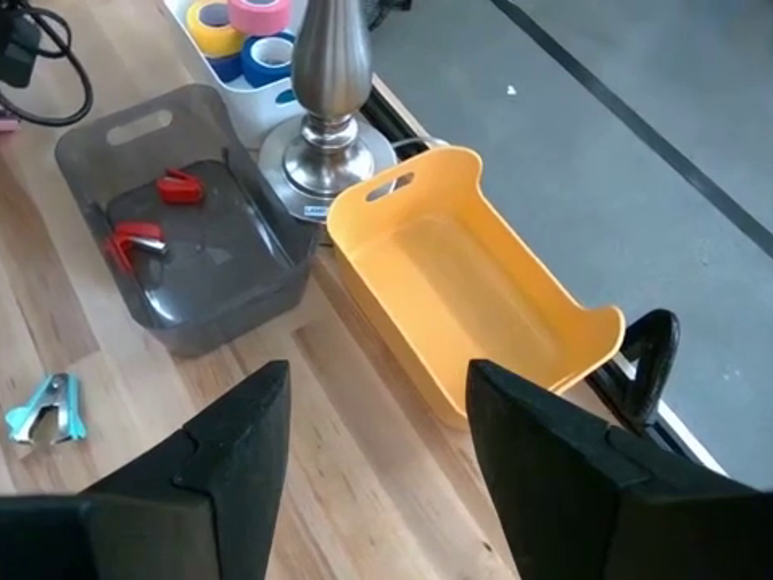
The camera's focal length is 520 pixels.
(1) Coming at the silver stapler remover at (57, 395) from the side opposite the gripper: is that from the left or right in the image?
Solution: left
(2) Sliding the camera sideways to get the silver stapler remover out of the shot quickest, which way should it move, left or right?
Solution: right
